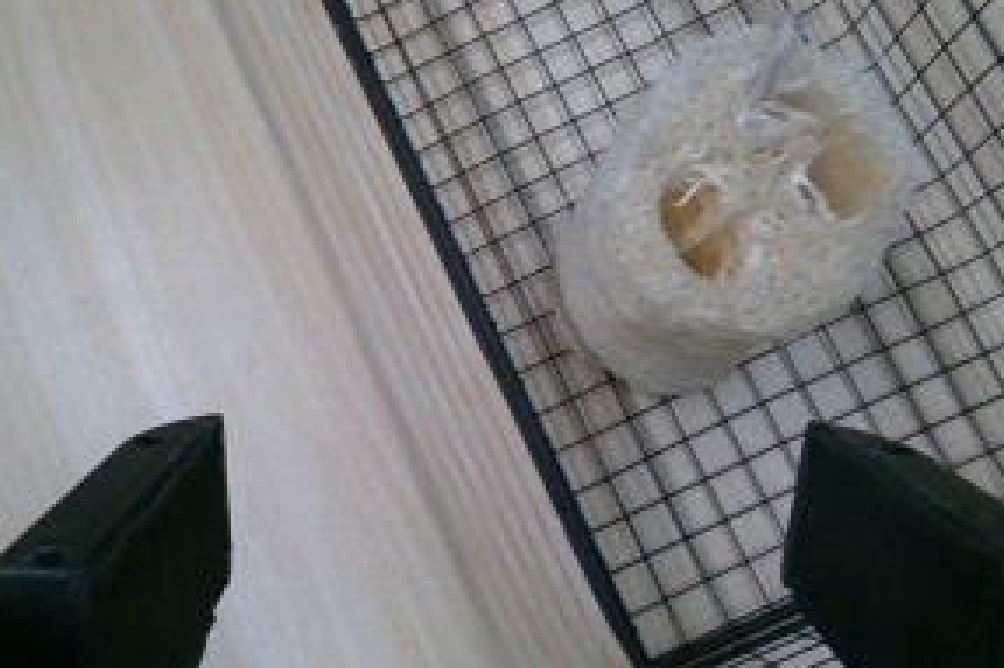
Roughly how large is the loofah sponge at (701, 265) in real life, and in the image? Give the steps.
True size: about 8.9 cm
Edges: (623, 375), (846, 66)
Apparent size = sqrt((846 - 623)^2 + (375 - 66)^2) = 381 px
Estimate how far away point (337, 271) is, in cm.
24.2
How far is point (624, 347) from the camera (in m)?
0.196
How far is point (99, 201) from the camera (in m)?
0.253
